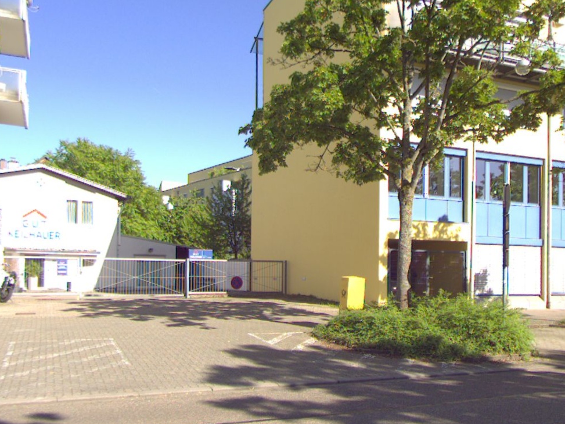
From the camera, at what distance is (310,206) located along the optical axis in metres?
25.6

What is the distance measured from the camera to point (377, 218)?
805 inches

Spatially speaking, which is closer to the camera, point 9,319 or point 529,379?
point 529,379

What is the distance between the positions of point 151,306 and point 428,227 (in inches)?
410

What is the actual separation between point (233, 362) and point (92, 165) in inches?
1698

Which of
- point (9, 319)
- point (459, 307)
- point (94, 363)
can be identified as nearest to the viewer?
point (94, 363)

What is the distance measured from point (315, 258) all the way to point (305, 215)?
2.13 m

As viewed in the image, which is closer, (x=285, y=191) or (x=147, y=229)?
(x=285, y=191)

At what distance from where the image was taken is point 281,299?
21.7m

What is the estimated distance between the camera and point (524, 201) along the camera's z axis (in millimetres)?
23476

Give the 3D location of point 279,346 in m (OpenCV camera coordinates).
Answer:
(-0.05, 2.59, 11.29)

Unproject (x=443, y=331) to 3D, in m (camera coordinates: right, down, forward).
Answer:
(3.17, 2.25, 11.01)

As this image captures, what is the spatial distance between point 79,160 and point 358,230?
3340 cm

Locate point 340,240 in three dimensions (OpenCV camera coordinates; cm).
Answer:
(234, 109, 2286)

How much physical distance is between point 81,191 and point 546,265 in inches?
1118

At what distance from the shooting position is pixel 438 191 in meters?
21.8

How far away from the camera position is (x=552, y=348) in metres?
11.9

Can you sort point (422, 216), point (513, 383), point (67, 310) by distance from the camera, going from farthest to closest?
point (422, 216)
point (67, 310)
point (513, 383)

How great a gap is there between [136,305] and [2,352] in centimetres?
841

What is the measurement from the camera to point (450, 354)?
1056cm

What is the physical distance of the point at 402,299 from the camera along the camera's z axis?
12.7m

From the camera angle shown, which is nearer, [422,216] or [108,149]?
[422,216]

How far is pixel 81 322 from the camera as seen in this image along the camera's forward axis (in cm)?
1395
